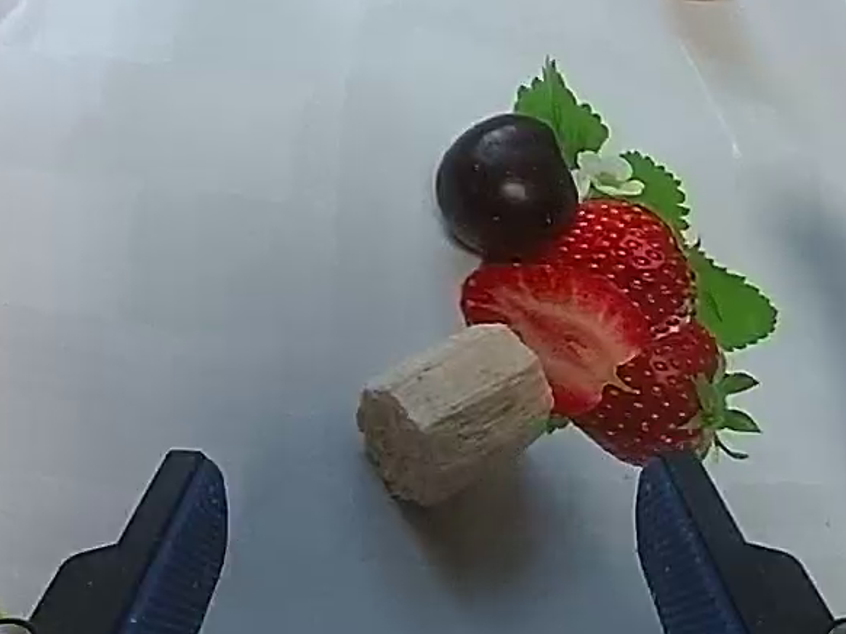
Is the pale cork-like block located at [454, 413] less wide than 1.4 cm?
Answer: No
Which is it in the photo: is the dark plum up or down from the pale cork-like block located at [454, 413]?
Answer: Up
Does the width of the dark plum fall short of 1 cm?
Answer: No
